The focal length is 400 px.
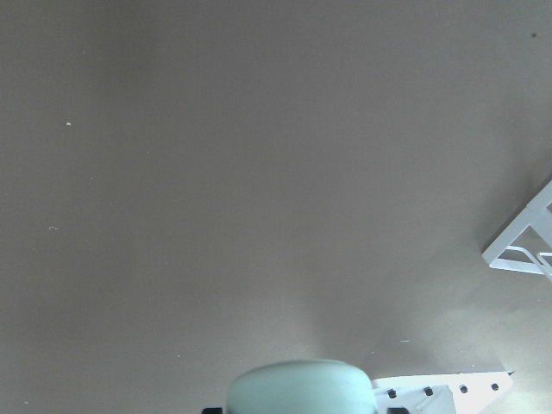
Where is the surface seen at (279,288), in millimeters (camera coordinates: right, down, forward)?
(2, 72, 366)

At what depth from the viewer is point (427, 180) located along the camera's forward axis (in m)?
0.31

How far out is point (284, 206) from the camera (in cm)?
30.1

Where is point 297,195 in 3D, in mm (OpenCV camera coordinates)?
(16, -10, 295)

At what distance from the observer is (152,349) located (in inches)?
15.49

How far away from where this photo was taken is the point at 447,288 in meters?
0.42

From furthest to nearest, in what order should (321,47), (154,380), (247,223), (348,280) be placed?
(154,380), (348,280), (247,223), (321,47)

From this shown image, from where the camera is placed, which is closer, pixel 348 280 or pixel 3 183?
pixel 3 183

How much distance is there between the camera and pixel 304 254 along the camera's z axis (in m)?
0.34

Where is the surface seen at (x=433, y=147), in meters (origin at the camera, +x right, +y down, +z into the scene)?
(0.113, -0.044, 0.289)

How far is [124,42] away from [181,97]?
4.0cm

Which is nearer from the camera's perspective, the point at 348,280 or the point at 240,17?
the point at 240,17

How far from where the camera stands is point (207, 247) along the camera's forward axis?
1.034 ft

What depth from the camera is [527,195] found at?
13.57 inches

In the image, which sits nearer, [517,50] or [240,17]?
[240,17]

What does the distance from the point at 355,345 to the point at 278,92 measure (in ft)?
1.09

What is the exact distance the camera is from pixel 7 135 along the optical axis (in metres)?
0.23

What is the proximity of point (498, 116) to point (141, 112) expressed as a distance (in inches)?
9.38

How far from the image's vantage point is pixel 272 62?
226 mm

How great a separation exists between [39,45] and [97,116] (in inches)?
1.75

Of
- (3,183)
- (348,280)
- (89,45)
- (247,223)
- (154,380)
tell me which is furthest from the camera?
(154,380)

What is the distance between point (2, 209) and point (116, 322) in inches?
5.69

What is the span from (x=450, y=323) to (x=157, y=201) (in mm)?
372
